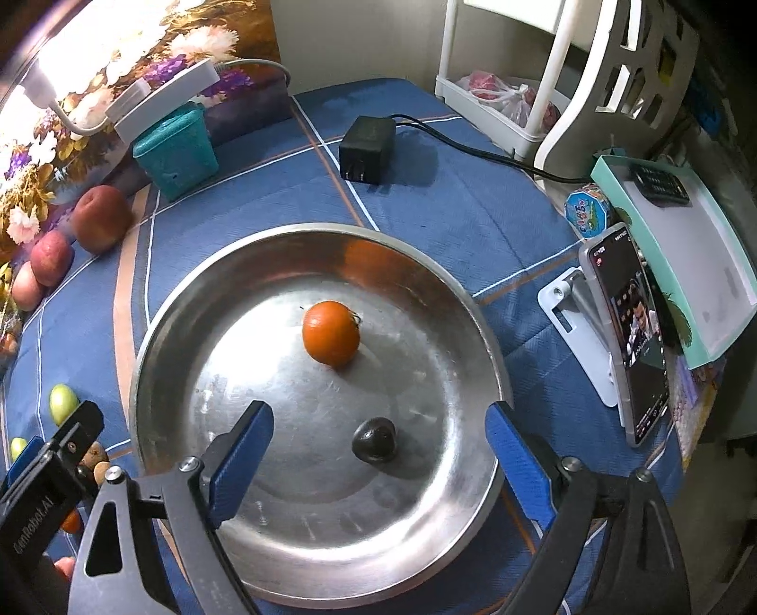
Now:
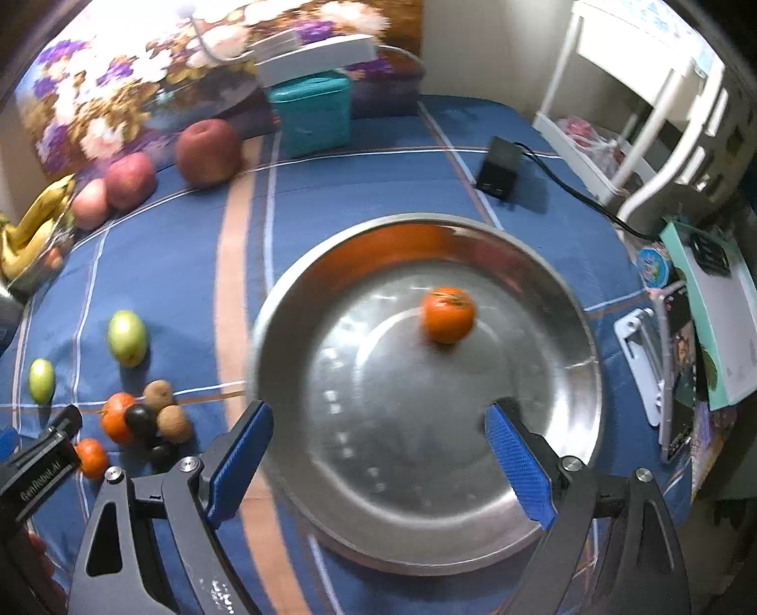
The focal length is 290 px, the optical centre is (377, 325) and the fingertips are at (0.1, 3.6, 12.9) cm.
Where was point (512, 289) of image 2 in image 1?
[385, 289]
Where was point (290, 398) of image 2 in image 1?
[173, 444]
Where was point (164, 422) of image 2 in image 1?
[98, 476]
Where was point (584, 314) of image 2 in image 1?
[475, 299]
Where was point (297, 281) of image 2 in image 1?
[156, 330]
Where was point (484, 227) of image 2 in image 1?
[338, 228]
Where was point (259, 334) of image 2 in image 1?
[133, 390]
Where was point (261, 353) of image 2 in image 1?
[136, 408]
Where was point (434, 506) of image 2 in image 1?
[322, 537]
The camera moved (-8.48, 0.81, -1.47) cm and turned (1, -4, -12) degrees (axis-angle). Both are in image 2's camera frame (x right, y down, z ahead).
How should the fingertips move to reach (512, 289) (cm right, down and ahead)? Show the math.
In image 1: (385, 289)
Lens distortion: too large to triangulate
Depth by eye ≈ 20.6 cm
Right of the camera ≈ 10.5 cm
Down from the camera ≈ -2.8 cm
From the fingertips = (right, down, depth) − fingertips = (10.5, -2.8, 20.6) − (0.1, 3.6, 12.9) = (10.4, -6.4, 7.7) cm
Would closing now pinch that exact spot? no
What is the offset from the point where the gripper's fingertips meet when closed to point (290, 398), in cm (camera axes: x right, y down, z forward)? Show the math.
In image 1: (173, 444)
Lens distortion: too large to triangulate
Depth by eye ≈ 16.9 cm
Right of the camera ≈ -5.3 cm
Down from the camera ≈ 4.5 cm
From the fingertips = (right, down, depth) − fingertips = (-5.3, 4.5, 16.9) − (0.1, 3.6, 12.9) = (-5.4, 0.9, 4.0) cm
Would closing now pinch that exact spot? no
